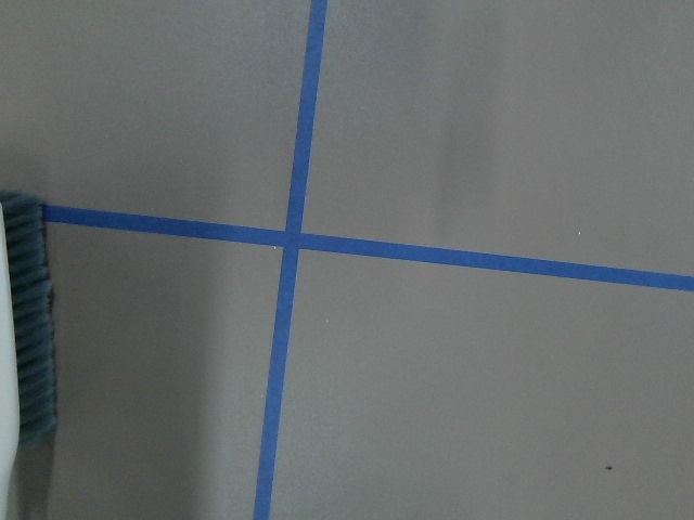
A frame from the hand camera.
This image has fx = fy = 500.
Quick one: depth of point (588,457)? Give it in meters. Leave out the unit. 0.340
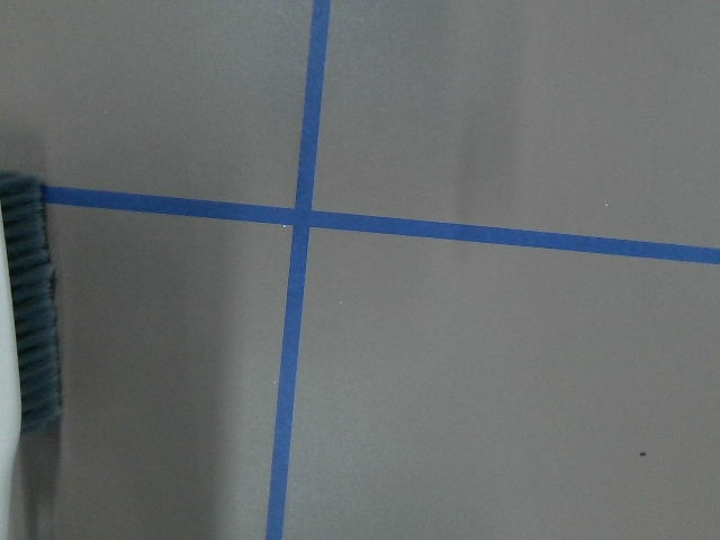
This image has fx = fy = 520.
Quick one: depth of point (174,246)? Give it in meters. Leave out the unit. 0.306
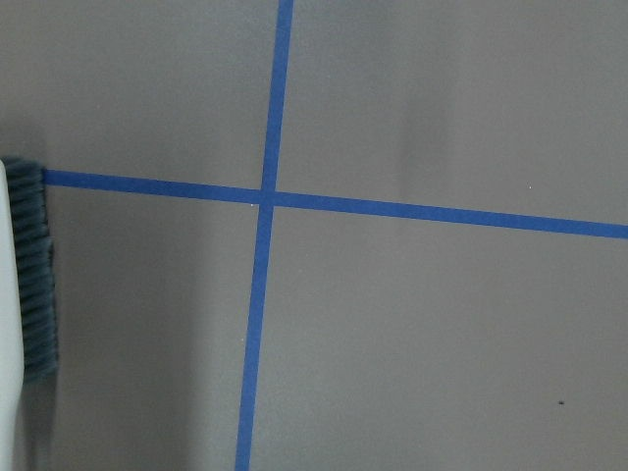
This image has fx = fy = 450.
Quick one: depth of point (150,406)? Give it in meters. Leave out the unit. 0.313
